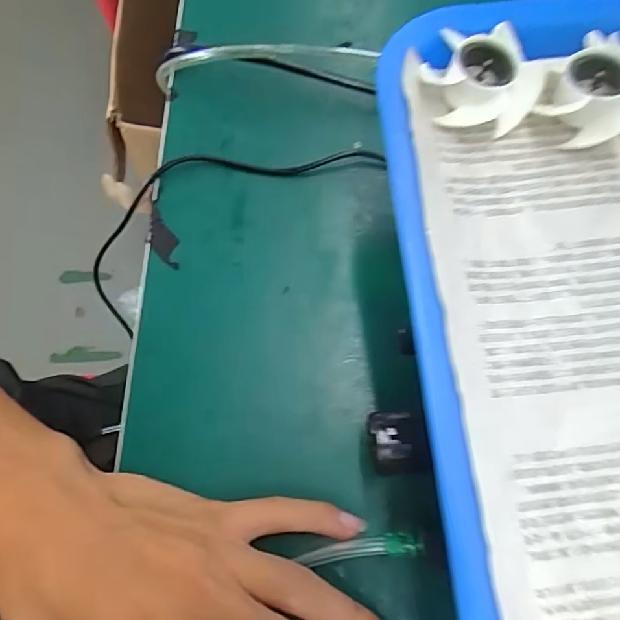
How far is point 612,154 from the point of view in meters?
0.20

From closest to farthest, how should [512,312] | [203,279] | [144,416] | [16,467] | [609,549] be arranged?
1. [609,549]
2. [512,312]
3. [16,467]
4. [144,416]
5. [203,279]

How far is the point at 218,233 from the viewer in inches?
11.32

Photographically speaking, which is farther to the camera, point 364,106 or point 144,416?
point 364,106

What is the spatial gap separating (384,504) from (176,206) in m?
0.20

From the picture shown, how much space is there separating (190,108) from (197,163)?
4.5cm

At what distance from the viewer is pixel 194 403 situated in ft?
0.82

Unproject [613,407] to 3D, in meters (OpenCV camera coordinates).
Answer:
(0.100, 0.032, 0.168)

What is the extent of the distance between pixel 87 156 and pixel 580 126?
1707mm

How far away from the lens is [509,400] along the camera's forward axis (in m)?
0.17

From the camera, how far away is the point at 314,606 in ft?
0.67

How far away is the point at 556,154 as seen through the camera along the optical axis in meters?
0.20

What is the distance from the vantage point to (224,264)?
0.924ft

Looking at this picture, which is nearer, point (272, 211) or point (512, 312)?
point (512, 312)

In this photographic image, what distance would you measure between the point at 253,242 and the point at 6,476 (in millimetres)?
161

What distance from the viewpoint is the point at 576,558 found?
0.15m

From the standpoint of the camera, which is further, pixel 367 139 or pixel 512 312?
pixel 367 139

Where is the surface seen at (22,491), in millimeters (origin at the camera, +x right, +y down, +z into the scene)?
(-119, 75, 212)

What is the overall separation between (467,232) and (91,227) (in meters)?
1.85

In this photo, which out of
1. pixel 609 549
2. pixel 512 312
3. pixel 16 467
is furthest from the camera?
pixel 16 467

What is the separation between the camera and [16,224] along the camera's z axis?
1826 mm

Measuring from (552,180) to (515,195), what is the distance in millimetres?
16

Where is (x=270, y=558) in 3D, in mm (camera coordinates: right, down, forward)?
(-16, 104, 213)
